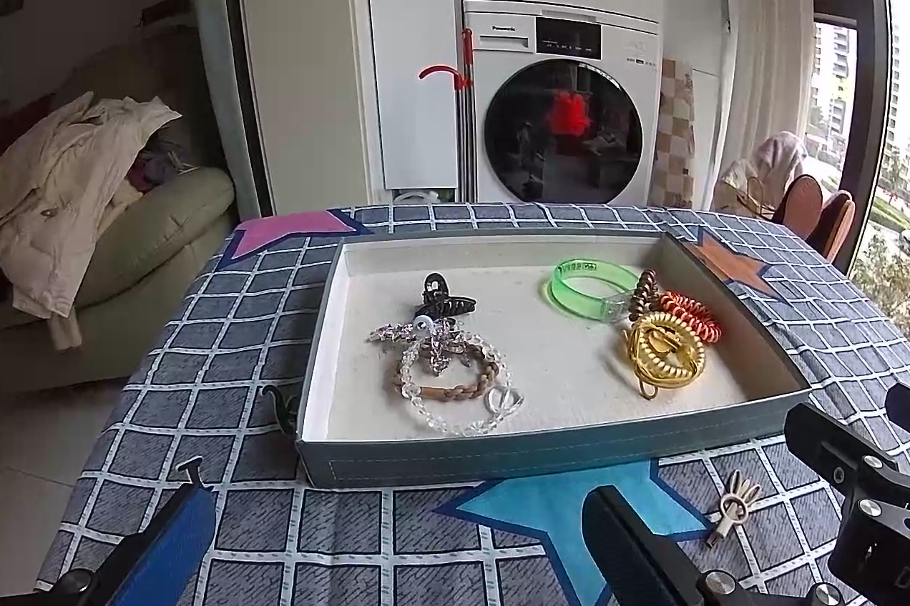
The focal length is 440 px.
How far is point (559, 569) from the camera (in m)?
0.165
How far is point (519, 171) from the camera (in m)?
1.218
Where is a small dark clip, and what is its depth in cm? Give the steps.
Location: (438, 306)
Endpoints: (422, 293), (474, 308)
Size in pixels = √((474 − 422)² + (308 − 293)²) = 54 px
Real size ≈ 3.8 cm
Distance from the camera = focal length × real size ÷ size in pixels = 440 × 3.8 ÷ 54 = 31.0 cm
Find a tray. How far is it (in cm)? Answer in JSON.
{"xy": [585, 412], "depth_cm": 22.9}
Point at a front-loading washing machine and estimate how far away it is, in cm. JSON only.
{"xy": [565, 89], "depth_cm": 103.7}
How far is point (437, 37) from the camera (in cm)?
101.2
